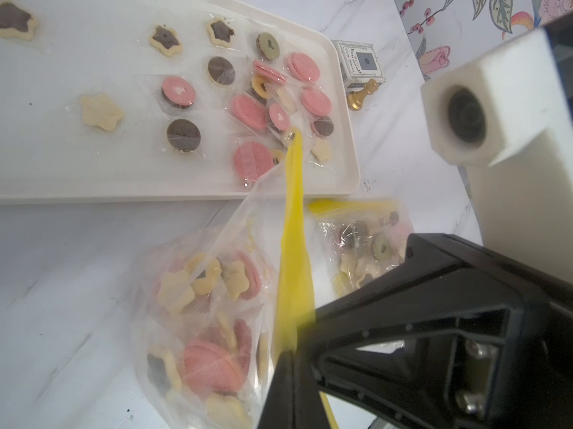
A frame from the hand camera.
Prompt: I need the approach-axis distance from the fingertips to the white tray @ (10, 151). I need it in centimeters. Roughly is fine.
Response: 13 cm

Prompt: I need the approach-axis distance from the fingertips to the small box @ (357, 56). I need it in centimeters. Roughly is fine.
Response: 41 cm

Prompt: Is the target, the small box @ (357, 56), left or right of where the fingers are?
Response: right

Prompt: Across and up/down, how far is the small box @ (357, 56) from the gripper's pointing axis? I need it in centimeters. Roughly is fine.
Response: right: 10 cm, up: 13 cm

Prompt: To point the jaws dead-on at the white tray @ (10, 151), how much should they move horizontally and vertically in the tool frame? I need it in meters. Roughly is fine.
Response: left: 0.21 m, up: 0.05 m

